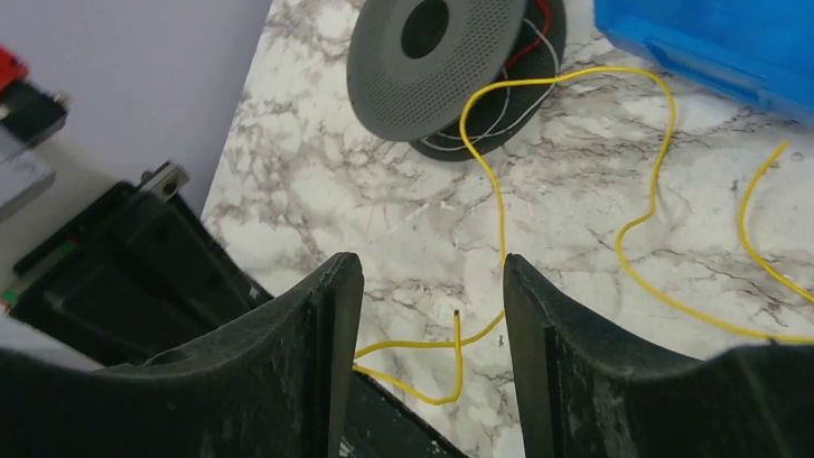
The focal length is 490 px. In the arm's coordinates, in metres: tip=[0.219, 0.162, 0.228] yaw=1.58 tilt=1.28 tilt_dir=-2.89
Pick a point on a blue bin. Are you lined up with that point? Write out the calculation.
Blue bin: at (755, 8)
Where the gripper would land, going straight down: (655, 311)
Gap right in the picture ≈ 0.090 m
Gap up in the picture ≈ 0.178 m
Picture right, in the arm's axes = (cos(yaw), sin(yaw)) = (cos(1.58), sin(1.58)) = (-0.009, 1.000)
Picture up, in the arm's axes = (-sin(yaw), cos(yaw)) = (-1.000, -0.009)
Move = gap right · picture right + gap up · picture up = 0.090 · (-0.009, 1.000) + 0.178 · (-1.000, -0.009) = (-0.179, 0.088) m
New position = tip + move = (0.219, 0.162) + (-0.179, 0.088) = (0.040, 0.250) m
Length of the move = √((-0.179)² + 0.088²) = 0.199 m
Lined up (within 0.02 m)? 0.199 ≥ 0.02, so no
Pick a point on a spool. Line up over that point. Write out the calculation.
Spool: at (442, 36)
Where the gripper would land, going straight down: (655, 311)
Gap right in the picture ≈ -0.130 m
Gap up in the picture ≈ 0.237 m
Picture right, in the arm's axes = (cos(yaw), sin(yaw)) = (cos(1.58), sin(1.58)) = (-0.009, 1.000)
Picture up, in the arm's axes = (-sin(yaw), cos(yaw)) = (-1.000, -0.009)
Move = gap right · picture right + gap up · picture up = -0.130 · (-0.009, 1.000) + 0.237 · (-1.000, -0.009) = (-0.236, -0.132) m
New position = tip + move = (0.219, 0.162) + (-0.236, -0.132) = (-0.017, 0.030) m
Length of the move = √((-0.236)² + (-0.132)²) = 0.270 m
Lined up before the move (within 0.02 m)? 0.270 ≥ 0.02, so no
